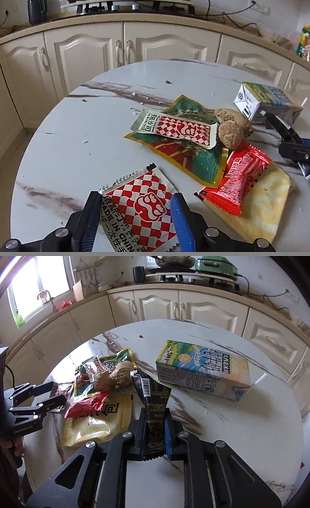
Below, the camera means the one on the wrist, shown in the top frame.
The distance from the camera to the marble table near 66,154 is 16 cm.
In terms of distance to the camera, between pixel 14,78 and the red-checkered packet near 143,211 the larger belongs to pixel 14,78.
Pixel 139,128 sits 19 cm from the camera.
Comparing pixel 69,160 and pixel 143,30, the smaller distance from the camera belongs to pixel 69,160.
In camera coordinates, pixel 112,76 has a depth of 31 cm.
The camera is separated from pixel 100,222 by 11 cm.
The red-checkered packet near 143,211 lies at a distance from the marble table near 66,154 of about 9 cm.
